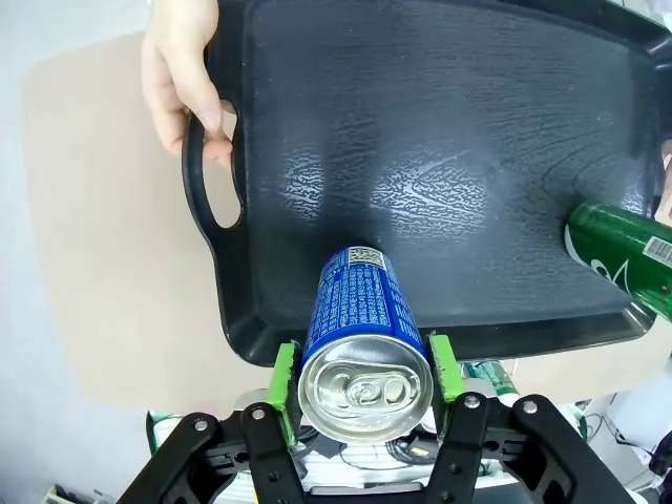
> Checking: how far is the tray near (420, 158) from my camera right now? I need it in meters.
0.304m.
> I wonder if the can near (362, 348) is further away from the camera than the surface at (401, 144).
No.
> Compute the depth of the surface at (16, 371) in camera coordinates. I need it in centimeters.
172.0cm.
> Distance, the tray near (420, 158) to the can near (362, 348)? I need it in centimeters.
21.9cm.
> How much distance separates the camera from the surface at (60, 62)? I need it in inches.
15.1in.
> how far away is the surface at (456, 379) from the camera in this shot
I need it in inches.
4.6in.
